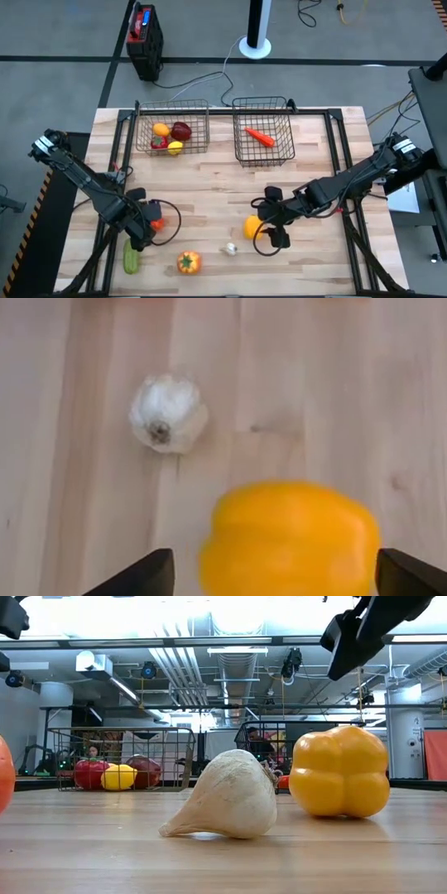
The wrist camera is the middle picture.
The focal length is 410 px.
1. camera to the yellow pepper at (x=285, y=561) distance pls
Measured from the camera, the yellow pepper at (x=285, y=561) is 17.0 cm away.
